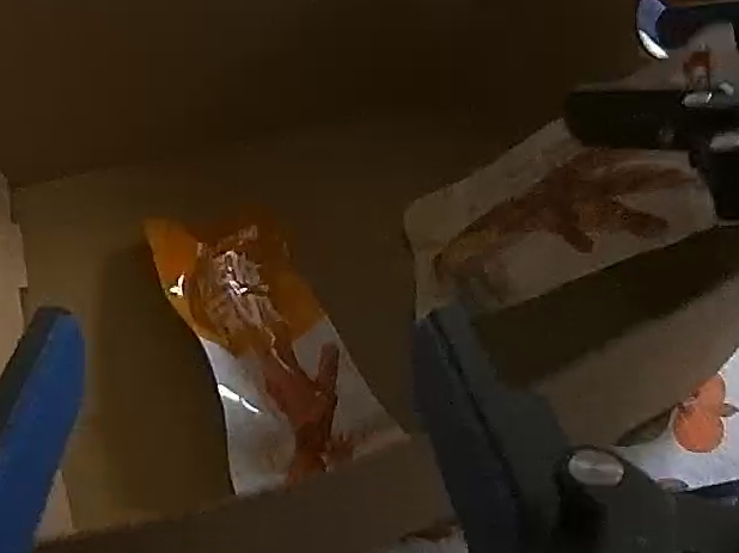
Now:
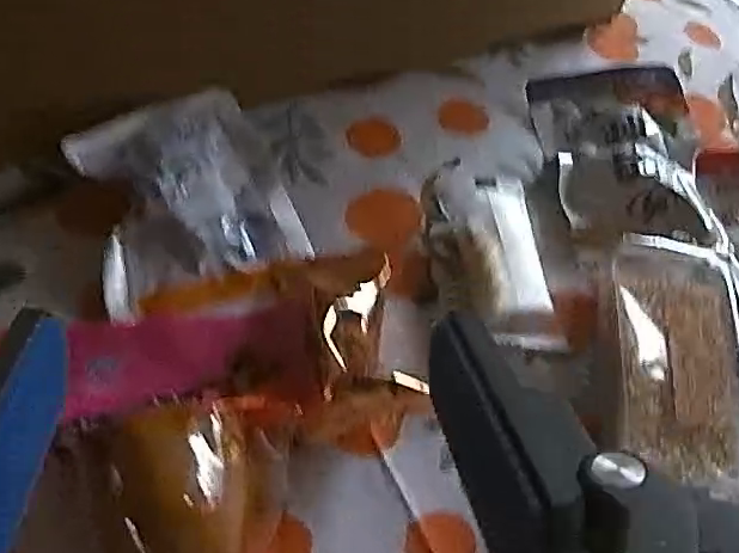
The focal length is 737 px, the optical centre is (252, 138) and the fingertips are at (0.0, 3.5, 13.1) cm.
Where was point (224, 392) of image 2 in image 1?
out of view
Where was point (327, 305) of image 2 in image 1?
out of view
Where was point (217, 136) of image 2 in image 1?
out of view
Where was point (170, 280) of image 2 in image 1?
out of view
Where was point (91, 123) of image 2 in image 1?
out of view
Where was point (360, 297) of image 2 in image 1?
out of view
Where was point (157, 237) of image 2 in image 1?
out of view
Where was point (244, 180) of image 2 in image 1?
out of view
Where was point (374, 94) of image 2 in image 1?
[446, 543]
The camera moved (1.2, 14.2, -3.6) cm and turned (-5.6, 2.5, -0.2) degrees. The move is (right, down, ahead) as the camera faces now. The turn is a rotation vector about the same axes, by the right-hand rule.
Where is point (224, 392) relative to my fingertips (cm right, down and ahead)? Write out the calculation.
Same point in image 1: out of view, so can't triangulate
Estimated depth ~ 19.5 cm
Right of the camera ~ -0.8 cm
Down from the camera ~ 7.0 cm
Offset = (right, down, depth) - fingertips = (-0.8, 7.0, 19.5) - (0.0, 3.5, 13.1) = (-0.8, 3.5, 6.4) cm
Between the fingers? no
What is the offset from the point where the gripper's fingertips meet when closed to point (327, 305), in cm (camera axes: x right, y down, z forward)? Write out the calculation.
Same point in image 1: out of view, so can't triangulate
Estimated depth ~ 20.2 cm
Right of the camera = (x - centre x) * depth / focal length = (327 - 252) * 20.2 / 737 = 2.1 cm
Down from the camera = (y - centre y) * depth / focal length = (305 - 138) * 20.2 / 737 = 4.6 cm
Offset = (right, down, depth) - fingertips = (2.1, 4.6, 20.2) - (0.0, 3.5, 13.1) = (2.1, 1.1, 7.1) cm
Between the fingers? no
